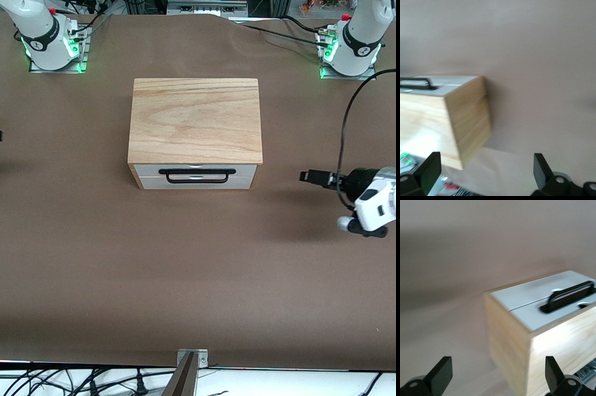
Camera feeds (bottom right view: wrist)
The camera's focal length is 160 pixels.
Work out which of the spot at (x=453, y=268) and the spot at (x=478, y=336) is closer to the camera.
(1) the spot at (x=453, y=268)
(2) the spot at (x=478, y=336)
1
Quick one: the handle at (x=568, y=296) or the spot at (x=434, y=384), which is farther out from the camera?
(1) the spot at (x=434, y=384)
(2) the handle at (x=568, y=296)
2
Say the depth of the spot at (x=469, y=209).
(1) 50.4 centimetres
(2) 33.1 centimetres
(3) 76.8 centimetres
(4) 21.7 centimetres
2
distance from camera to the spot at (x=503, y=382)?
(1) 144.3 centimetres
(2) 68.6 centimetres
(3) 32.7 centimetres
2
